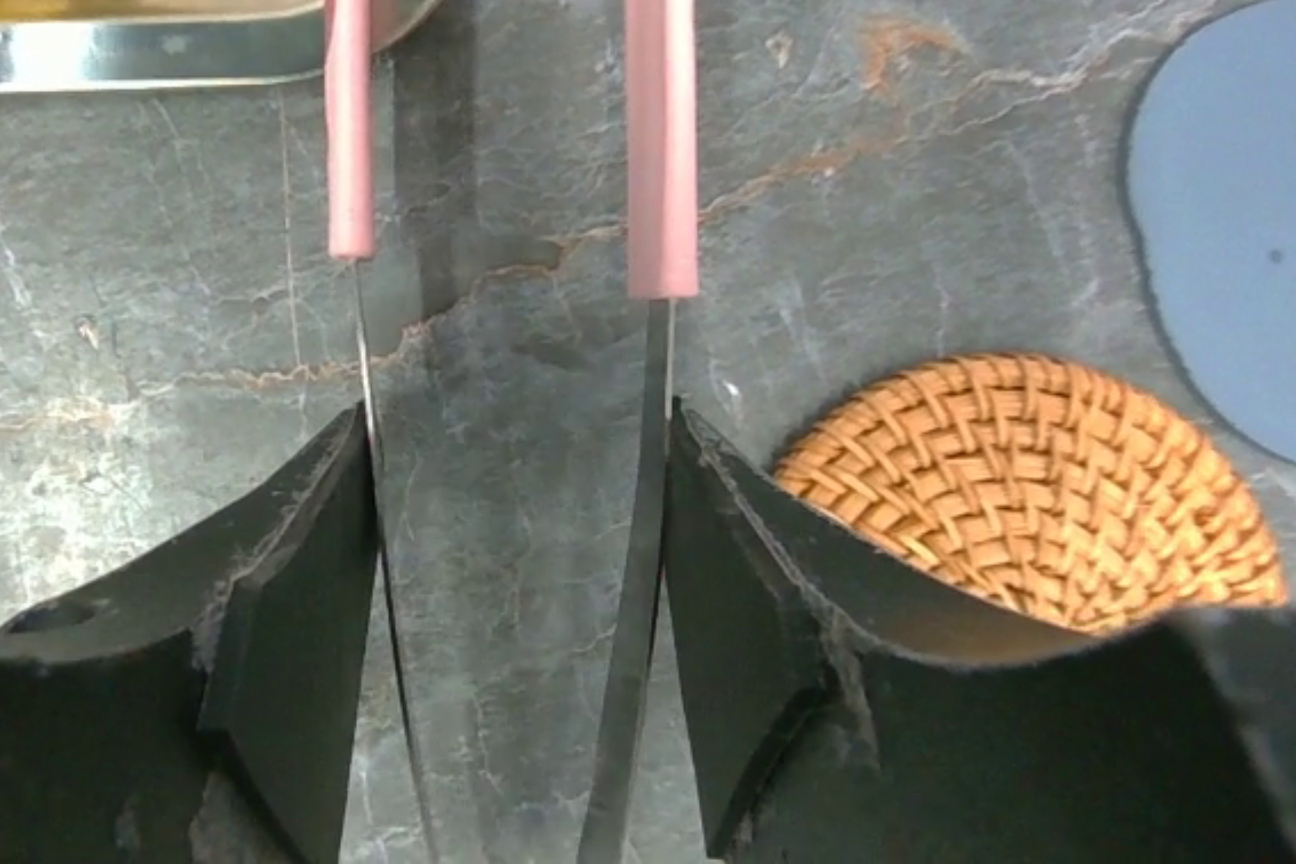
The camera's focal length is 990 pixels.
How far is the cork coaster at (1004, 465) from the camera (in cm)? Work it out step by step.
Actual size: about 8.3 cm
Edge pixels: (853, 400), (1282, 594)
Size in pixels = sqrt((1282 - 853)^2 + (594 - 400)^2) = 471 px
Distance from the camera = focal length * actual size / size in pixels = 990 * 8.3 / 471 = 17.4 cm
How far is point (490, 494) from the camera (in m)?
0.163
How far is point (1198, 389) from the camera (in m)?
0.170
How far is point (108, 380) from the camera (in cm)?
15.9
